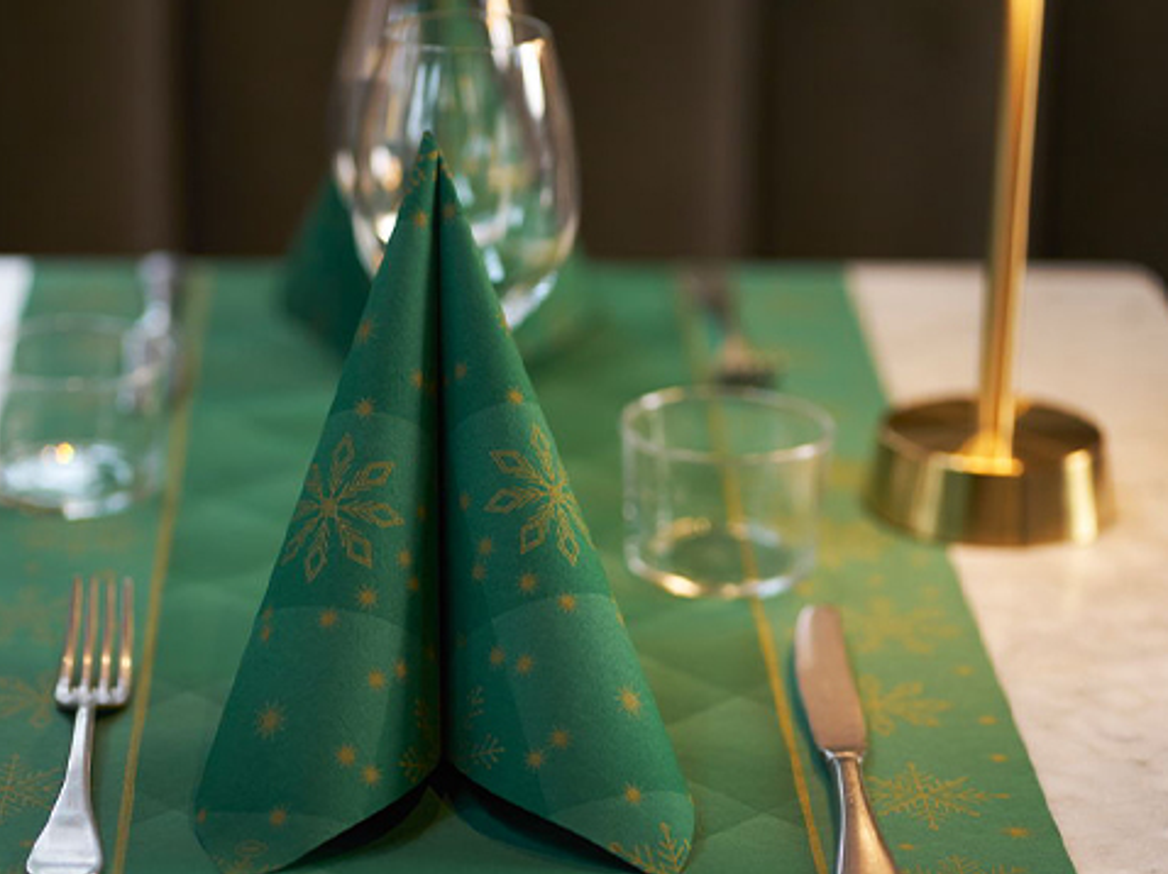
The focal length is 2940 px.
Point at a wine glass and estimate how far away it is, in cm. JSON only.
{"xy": [475, 140], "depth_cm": 112.9}
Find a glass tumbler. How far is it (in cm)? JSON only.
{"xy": [722, 489], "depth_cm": 119.8}
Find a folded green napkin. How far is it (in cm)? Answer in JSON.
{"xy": [438, 601], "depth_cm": 97.1}
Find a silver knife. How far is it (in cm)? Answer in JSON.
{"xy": [844, 758], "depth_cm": 98.6}
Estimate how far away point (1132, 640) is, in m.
1.089
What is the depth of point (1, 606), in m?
1.099
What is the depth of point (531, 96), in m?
1.106
